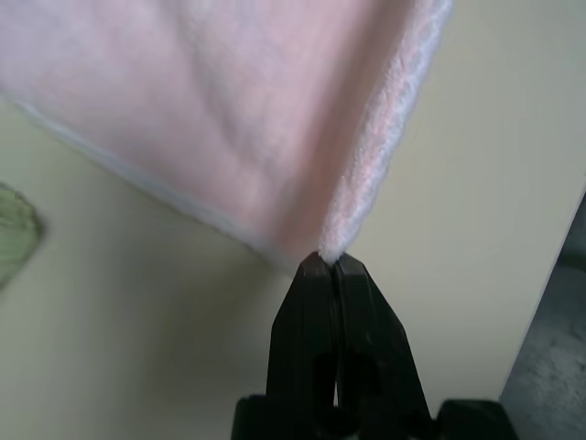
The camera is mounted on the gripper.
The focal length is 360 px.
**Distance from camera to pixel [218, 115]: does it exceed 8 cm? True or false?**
True.

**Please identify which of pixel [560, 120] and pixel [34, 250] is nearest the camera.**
Pixel [34, 250].

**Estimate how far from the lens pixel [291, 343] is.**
About 7.6 cm.

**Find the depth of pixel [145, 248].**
About 16.7 cm.

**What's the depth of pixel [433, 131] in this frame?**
About 18.2 cm.

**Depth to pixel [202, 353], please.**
About 17.1 cm.

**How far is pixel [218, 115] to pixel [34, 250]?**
About 10.3 cm.

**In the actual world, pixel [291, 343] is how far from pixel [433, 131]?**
About 14.7 cm.

